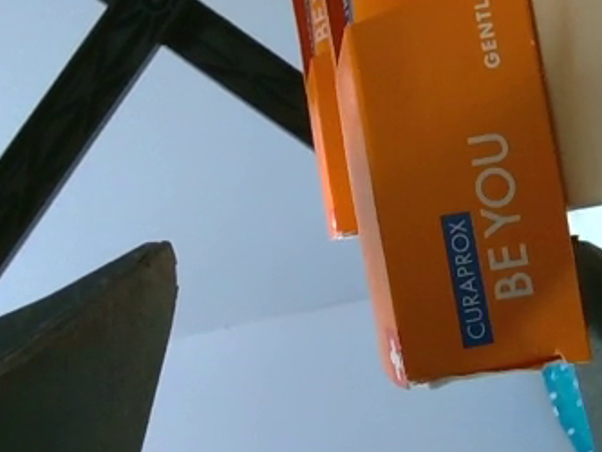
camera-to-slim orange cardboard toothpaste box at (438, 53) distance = 11.9 centimeters
